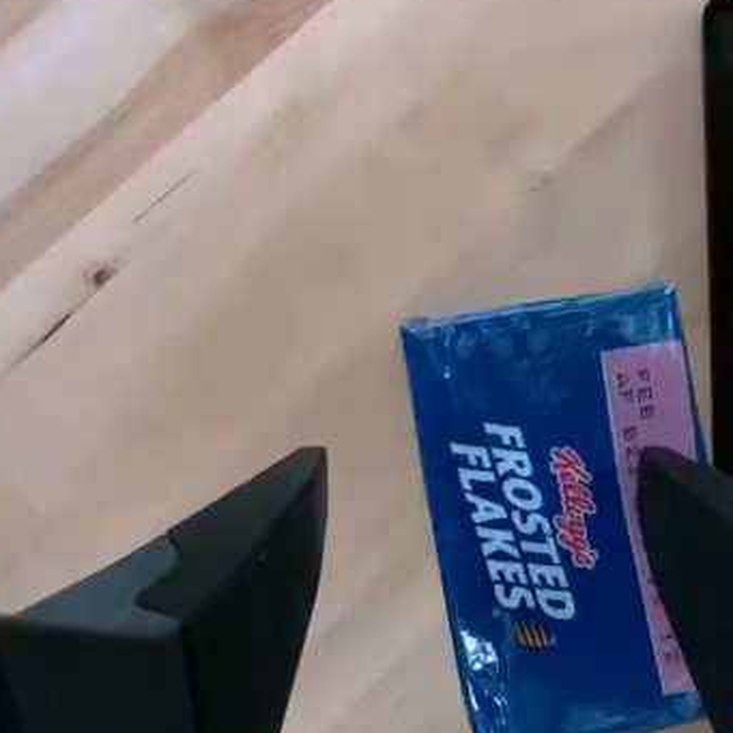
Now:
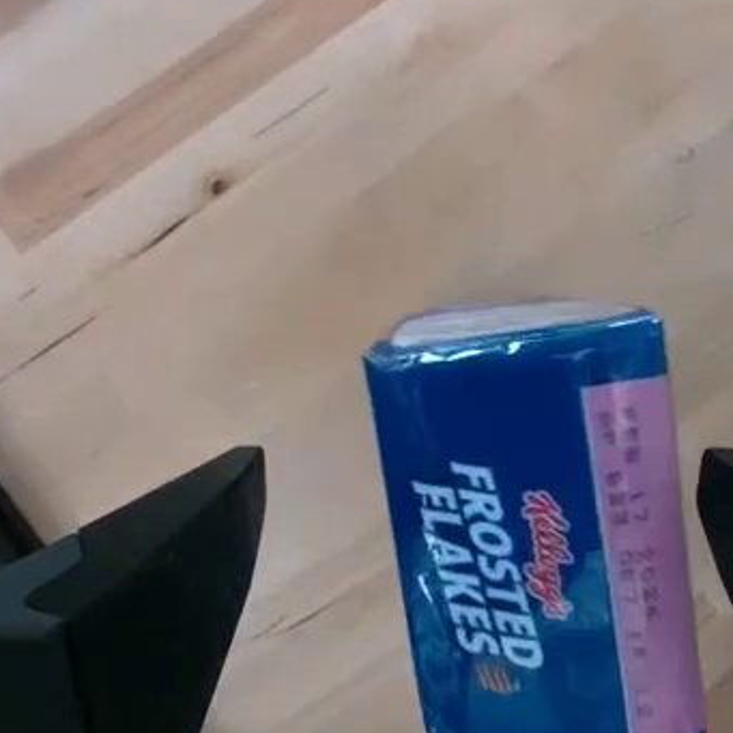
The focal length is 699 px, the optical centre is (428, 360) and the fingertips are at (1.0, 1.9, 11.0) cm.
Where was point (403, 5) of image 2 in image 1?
[255, 84]
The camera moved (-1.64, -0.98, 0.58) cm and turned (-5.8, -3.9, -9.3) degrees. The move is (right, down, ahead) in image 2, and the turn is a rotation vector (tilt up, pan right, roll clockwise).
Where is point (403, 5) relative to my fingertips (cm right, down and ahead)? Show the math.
Match in image 1: (255, 84)
Lens distortion: small
With the camera's turn undone = (255, 84) rotated by (5.8, 3.9, 9.3) degrees = (352, -19)
Parallax in x = 352 - 403 = -51 px
Pixels from centre = 352 - 428 = -76 px
Depth = (focal length × move right - pixels from centre × move ahead) / parallax = (699 × (-1.64) - (-76) × 0.58) / (-51) = (-1146.36 - (-44.08)) / (-51) = -1102.28 / (-51) = 21.6 cm
Right of the camera = (x - centre x) × depth / focal length = (403 - 428) × 21.6 / 699 = -0.8 cm
Down from the camera = (y - centre y) × depth / focal length = (5 - 360) × 21.6 / 699 = -11.0 cm
Offset = (right, down, depth) - fingertips = (-0.8, -11.0, 21.6) - (1.0, 1.9, 11.0) = (-1.8, -12.9, 10.6) cm
Between the fingers? no
